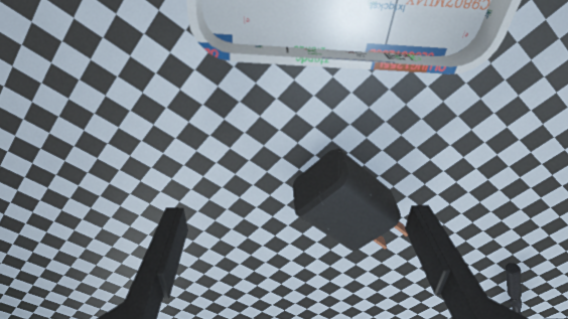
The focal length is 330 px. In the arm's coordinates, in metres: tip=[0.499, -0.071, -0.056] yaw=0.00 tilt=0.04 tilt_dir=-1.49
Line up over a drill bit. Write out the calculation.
Drill bit: pixel (514, 286)
Where the gripper would land: (296, 210)
Error right in the picture ≈ 0.135 m
Error up in the picture ≈ -0.082 m
Picture right, in the arm's axes = (cos(yaw), sin(yaw)) = (cos(0.00), sin(0.00)) = (1.000, 0.000)
Picture up, in the arm's axes = (-sin(yaw), cos(yaw)) = (0.000, 1.000)
Move = error right · picture right + error up · picture up = 0.135 · (1.000, 0.000) + (-0.082) · (0.000, 1.000) = (0.135, -0.082) m
Goal = tip + move = (0.499, -0.071) + (0.135, -0.082) = (0.634, -0.153) m
Length of the move = √(0.135² + (-0.082)²) = 0.158 m
Lined up already (within 0.02 m)? 0.158 ≥ 0.02, so no
